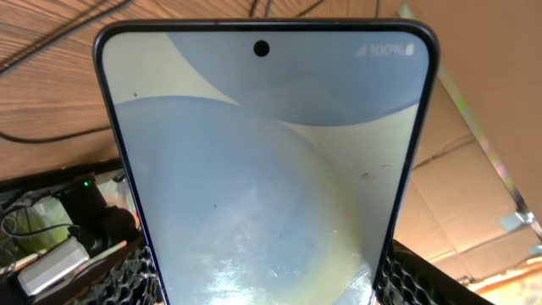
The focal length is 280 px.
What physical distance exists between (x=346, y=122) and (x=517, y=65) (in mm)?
727

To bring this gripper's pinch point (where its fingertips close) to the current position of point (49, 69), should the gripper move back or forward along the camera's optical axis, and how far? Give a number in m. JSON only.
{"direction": "forward", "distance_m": 0.158}

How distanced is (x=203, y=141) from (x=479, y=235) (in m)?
1.077

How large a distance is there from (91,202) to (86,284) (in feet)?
1.696

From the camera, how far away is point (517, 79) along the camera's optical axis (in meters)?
0.586

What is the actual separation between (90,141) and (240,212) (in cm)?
46.2

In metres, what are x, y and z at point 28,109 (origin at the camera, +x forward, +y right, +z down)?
(0.288, -0.257, -0.046)

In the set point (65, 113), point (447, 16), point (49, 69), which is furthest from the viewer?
point (447, 16)

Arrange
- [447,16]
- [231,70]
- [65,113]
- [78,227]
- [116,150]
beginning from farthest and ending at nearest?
1. [447,16]
2. [116,150]
3. [78,227]
4. [65,113]
5. [231,70]

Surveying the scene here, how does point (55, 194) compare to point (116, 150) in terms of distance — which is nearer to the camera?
point (55, 194)

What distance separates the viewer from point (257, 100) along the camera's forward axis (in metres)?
0.062

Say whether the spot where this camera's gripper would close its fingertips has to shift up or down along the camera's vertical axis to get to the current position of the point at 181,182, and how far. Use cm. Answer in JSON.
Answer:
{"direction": "up", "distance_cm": 2.6}

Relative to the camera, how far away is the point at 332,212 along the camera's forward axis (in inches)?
3.01

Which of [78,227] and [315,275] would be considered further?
[78,227]

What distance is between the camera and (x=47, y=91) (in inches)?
10.97

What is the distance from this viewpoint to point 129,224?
1.686 ft

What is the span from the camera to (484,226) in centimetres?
85.6

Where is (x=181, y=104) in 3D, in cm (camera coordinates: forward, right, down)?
(6.3, -2.1, -1.1)

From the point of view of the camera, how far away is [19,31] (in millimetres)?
204

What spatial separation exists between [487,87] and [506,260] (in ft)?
1.855

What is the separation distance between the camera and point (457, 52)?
27.66 inches

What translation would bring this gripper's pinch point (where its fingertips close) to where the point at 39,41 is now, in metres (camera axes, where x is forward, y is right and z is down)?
(0.126, -0.188, -0.124)

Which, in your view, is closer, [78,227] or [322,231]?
[322,231]

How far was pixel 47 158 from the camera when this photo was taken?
410 millimetres

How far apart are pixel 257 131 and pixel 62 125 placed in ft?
1.299

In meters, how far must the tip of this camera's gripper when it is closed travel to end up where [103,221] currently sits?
0.491

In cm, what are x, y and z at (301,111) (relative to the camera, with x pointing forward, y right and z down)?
(6.3, 0.7, -0.9)
